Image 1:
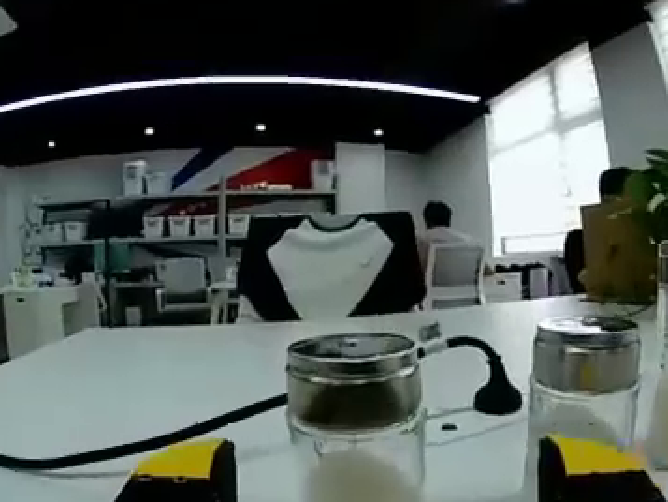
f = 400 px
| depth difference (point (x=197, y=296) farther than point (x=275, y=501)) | 3.85 m |
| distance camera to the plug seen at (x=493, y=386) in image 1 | 0.26 m |
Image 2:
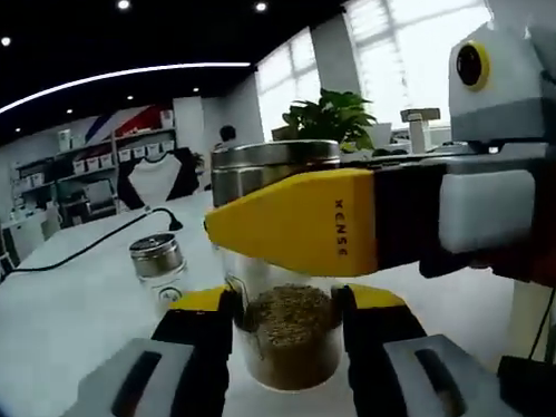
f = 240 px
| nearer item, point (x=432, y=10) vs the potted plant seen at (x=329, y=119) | the potted plant seen at (x=329, y=119) |
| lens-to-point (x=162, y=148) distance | 4.48 m |
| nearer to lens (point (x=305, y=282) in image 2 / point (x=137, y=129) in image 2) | point (x=305, y=282) in image 2 |
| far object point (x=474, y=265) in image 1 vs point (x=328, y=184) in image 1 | point (x=328, y=184) in image 1 |
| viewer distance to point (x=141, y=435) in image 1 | 0.24 m |
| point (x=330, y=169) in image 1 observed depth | 5.01 m |
